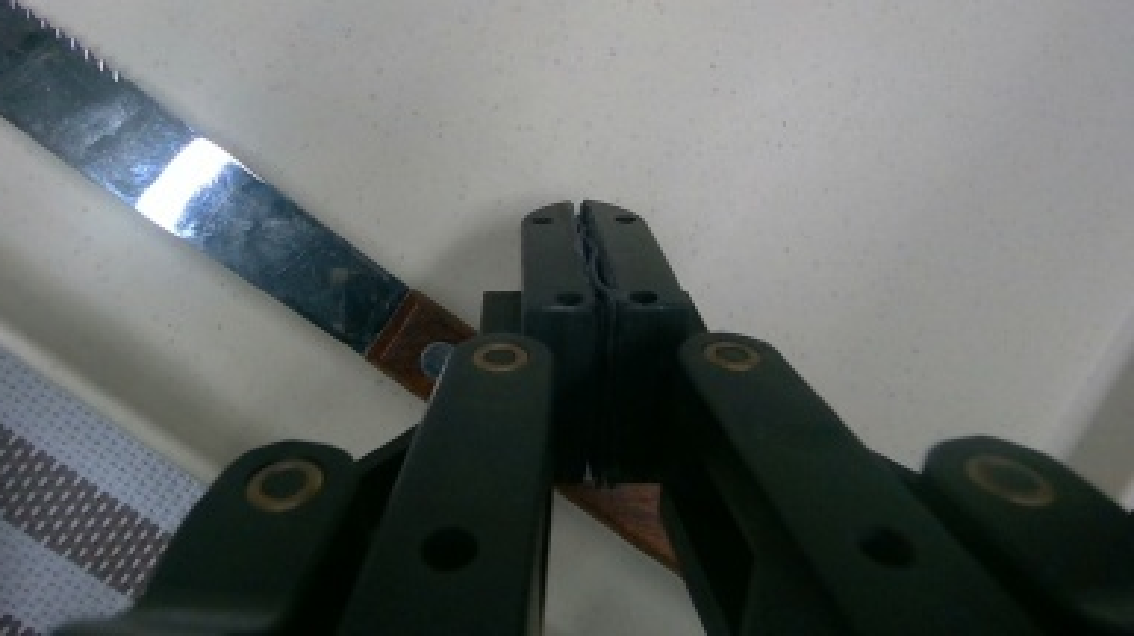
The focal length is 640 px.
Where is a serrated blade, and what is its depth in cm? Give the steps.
Position in the image: (207, 210)
Endpoints: (139, 210), (196, 132)
Size in pixels = √((196 - 139)² + (210 - 132)²) = 97 px
True size ≈ 1.5 cm
Depth = focal length · true size / size in pixels = 640 · 1.5 / 97 = 9.9 cm
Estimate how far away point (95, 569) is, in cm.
9.9
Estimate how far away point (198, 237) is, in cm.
9.9
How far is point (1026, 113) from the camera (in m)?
0.125
